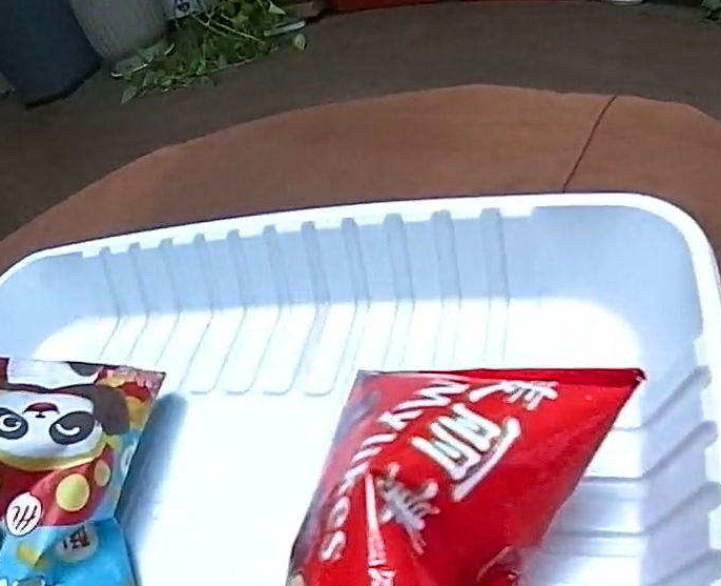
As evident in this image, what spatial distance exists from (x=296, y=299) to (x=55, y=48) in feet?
7.356

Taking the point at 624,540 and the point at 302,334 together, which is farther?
the point at 302,334

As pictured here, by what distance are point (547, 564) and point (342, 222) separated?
0.405 ft

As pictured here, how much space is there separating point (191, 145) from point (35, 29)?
2021 mm

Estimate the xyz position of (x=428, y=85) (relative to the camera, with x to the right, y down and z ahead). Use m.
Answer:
(0.146, -0.478, 1.418)

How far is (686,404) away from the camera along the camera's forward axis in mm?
143

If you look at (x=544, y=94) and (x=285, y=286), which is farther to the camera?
(x=544, y=94)

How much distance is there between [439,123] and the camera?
317 mm

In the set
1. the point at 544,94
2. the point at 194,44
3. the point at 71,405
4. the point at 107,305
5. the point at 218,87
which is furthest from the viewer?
the point at 194,44

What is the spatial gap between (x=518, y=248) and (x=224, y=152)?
8.26 inches

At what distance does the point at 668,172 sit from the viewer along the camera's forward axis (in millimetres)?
249

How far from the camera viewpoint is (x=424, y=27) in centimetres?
168.4

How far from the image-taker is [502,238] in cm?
19.9

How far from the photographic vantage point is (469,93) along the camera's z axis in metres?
0.336

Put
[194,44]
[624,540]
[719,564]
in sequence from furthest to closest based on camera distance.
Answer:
1. [194,44]
2. [624,540]
3. [719,564]

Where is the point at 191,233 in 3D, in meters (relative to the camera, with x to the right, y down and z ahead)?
(-0.061, -0.024, 0.232)

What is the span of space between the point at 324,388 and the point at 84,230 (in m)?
0.205

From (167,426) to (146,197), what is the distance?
0.566ft

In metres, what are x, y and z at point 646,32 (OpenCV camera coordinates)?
(0.710, -0.715, 1.470)

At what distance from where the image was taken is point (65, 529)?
0.162 metres

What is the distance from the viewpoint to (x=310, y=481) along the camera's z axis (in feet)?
0.585

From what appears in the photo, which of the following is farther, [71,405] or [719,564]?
[71,405]

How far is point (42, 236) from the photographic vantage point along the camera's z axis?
34.8 centimetres
